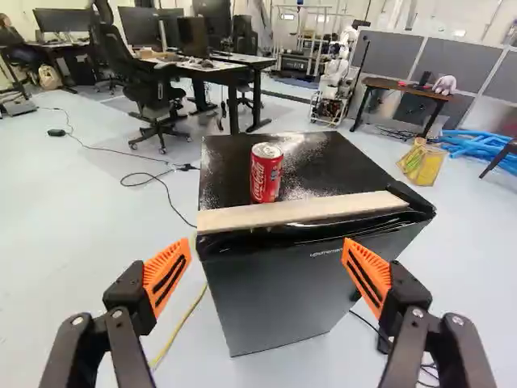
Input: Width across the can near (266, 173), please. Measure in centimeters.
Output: I'd say 6.0cm.
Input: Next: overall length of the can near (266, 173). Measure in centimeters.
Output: Roughly 11.8cm.
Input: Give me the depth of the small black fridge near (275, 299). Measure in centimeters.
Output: Estimated at 48.7cm.
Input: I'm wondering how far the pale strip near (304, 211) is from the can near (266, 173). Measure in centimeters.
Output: About 10.6cm apart.
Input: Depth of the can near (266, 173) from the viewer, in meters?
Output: Its depth is about 0.360m.
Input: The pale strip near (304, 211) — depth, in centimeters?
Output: 38.0cm.
